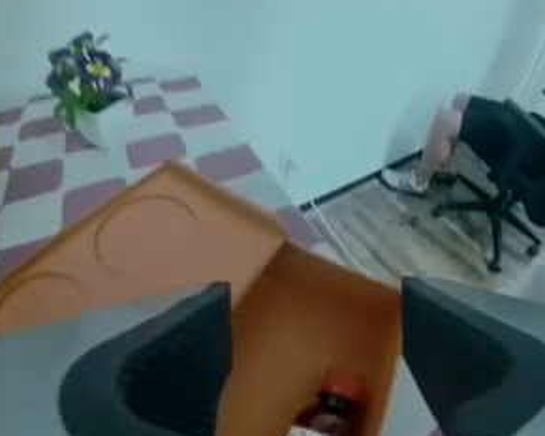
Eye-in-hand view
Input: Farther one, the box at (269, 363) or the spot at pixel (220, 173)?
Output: spot at pixel (220, 173)
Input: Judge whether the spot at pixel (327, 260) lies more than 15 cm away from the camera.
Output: yes
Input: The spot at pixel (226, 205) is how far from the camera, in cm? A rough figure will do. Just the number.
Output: 24
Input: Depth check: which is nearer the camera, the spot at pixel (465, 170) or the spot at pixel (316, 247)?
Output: spot at pixel (316, 247)
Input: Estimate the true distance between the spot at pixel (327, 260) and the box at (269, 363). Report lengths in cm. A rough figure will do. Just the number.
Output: 10
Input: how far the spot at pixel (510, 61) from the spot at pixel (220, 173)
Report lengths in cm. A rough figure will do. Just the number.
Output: 185
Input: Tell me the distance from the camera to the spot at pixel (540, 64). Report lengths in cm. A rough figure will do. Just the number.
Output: 114
